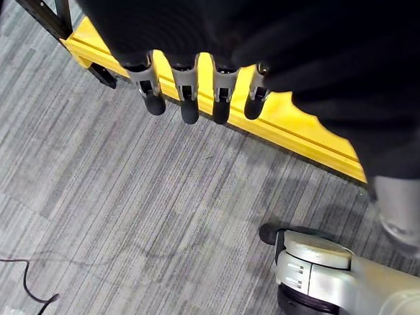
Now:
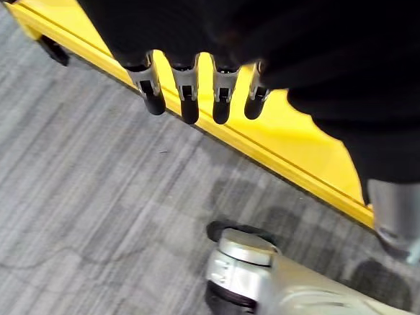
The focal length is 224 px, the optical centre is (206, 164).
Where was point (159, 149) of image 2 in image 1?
[204, 155]
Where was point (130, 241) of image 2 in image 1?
[186, 245]
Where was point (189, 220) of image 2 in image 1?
[240, 223]
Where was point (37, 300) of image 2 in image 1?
[110, 301]
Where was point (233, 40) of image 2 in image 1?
on the gripper
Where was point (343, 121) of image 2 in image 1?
on the gripper
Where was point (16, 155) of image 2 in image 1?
[82, 172]
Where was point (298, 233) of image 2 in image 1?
[362, 232]
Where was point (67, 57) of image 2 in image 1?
[114, 80]
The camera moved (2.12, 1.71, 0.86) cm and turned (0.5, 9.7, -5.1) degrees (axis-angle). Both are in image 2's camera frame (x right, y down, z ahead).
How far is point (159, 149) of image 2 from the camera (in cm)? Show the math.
In image 1: (204, 155)
Lens distortion: small
With the camera's turn undone = (204, 155) rotated by (-0.5, -9.7, 5.1) degrees = (166, 155)
Shift in x = 166 − 159 = 7 px, too small to triangulate
Estimated depth ≈ 63.3 cm
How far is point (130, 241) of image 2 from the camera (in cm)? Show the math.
In image 1: (186, 245)
Lens distortion: small
With the camera's turn undone = (186, 245) rotated by (-0.5, -9.7, 5.1) degrees = (139, 246)
Shift in x = 139 − 130 = 9 px, too small to triangulate
Estimated depth ≈ 59.3 cm
